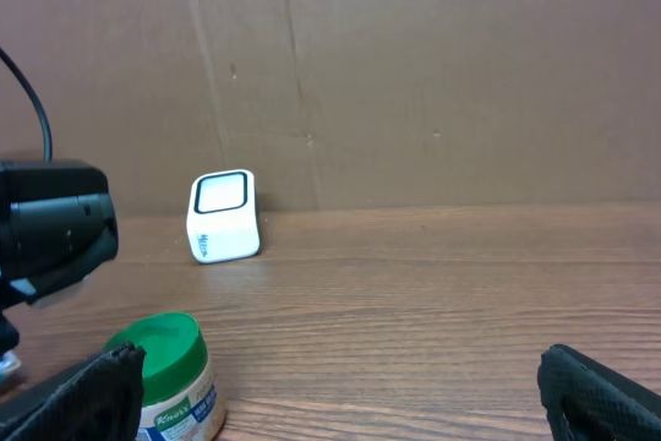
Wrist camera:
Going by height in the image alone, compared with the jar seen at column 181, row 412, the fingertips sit higher.
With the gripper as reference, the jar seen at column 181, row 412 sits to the left.
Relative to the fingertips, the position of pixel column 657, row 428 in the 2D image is lower.
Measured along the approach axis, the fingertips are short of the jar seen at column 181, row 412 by 10.8 cm.
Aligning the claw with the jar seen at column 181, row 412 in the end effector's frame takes 11.1 cm left and 15.0 cm down.
